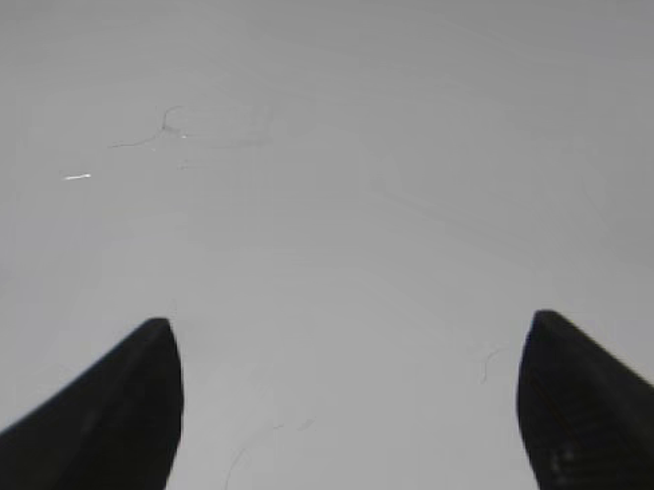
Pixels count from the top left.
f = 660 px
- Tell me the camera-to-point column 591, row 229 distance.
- 39.7 cm
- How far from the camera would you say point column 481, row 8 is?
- 53.2 cm
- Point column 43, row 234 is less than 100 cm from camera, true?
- yes
